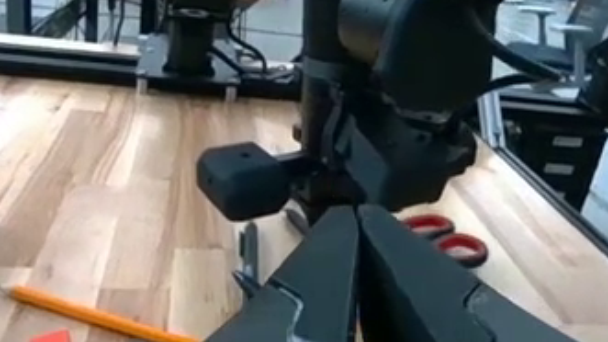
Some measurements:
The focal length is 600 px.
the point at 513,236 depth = 52 cm
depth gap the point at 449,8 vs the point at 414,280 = 19 cm
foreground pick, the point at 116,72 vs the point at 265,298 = the point at 265,298
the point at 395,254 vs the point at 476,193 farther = the point at 476,193
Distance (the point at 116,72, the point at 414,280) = 70 cm
